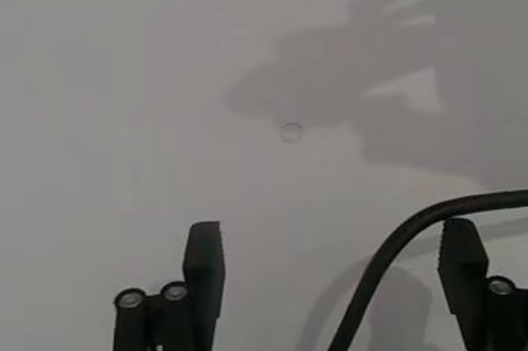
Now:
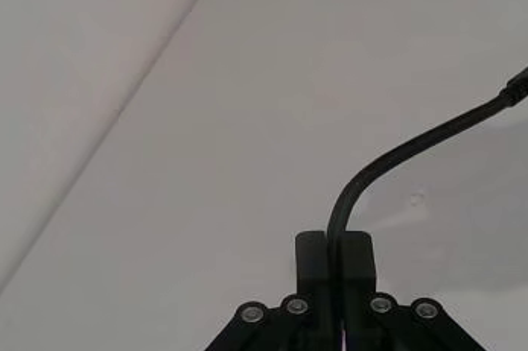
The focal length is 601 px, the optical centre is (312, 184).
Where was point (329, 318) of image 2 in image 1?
moved
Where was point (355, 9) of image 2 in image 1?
out of view
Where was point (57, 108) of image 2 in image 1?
out of view
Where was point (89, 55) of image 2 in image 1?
out of view
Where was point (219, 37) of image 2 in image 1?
out of view
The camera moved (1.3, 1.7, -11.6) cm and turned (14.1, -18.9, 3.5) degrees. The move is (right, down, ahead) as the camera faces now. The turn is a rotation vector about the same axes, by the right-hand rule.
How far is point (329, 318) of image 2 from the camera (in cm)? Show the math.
Match in image 1: it moved, so can't triangulate
Depth by eye ≈ 15.4 cm
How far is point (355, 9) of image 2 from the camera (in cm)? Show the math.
Match in image 1: out of view, so can't triangulate
Depth by eye ≈ 48.5 cm
